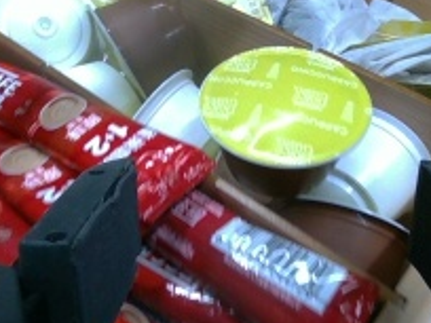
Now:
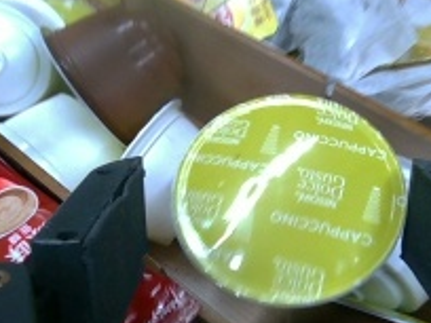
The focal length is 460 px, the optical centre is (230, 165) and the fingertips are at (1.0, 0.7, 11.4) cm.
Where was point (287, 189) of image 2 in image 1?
[286, 97]
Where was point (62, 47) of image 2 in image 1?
[107, 17]
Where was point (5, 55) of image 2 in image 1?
[57, 23]
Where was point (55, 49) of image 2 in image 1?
[102, 18]
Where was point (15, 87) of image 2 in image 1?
[63, 48]
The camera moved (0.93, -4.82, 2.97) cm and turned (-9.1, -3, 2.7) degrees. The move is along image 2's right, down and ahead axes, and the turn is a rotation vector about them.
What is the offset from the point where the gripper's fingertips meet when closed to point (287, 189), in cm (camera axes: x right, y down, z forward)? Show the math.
Match in image 1: (286, 97)
Lens distortion: small
With the camera's turn undone = (286, 97) rotated by (9.1, 3, -2.7) degrees = (308, 16)
Parallax in y = 16 − 189 = -173 px
Pixels from centre = 16 − 165 = -149 px
Depth = (focal length × move down − pixels from centre × move ahead) ÷ parallax = (460 × (-4.82) − (-149) × 2.97) ÷ (-173) = (-2217.2 − (-442.53)) ÷ (-173) = -1774.67 ÷ (-173) = 10.3 cm
Right of the camera = (x − centre x) × depth ÷ focal length = (287 − 230) × 10.3 ÷ 460 = 1.3 cm
Down from the camera = (y − centre y) × depth ÷ focal length = (189 − 165) × 10.3 ÷ 460 = 0.5 cm
From the fingertips = (right, down, depth) − fingertips = (1.3, 0.5, 10.3) − (1.0, 0.7, 11.4) = (0.3, -0.2, -1.1) cm
Between the fingers? yes
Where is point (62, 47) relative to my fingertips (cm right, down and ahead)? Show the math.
Match in image 1: (107, 17)
Lens distortion: small
With the camera's turn undone = (107, 17) rotated by (9.1, 3, -2.7) degrees = (116, -60)
Parallax in y = -60 − 47 = -107 px
Pixels from centre = -60 − 165 = -225 px
Depth = (focal length × move down − pixels from centre × move ahead) ÷ parallax = (460 × (-4.82) − (-225) × 2.97) ÷ (-107) = (-2217.2 − (-668.25)) ÷ (-107) = -1548.95 ÷ (-107) = 14.5 cm
Right of the camera = (x − centre x) × depth ÷ focal length = (62 − 230) × 14.5 ÷ 460 = -5.3 cm
Down from the camera = (y − centre y) × depth ÷ focal length = (47 − 165) × 14.5 ÷ 460 = -3.7 cm
From the fingertips = (right, down, depth) − fingertips = (-5.3, -3.7, 14.5) − (1.0, 0.7, 11.4) = (-6.3, -4.4, 3.1) cm
Between the fingers? no
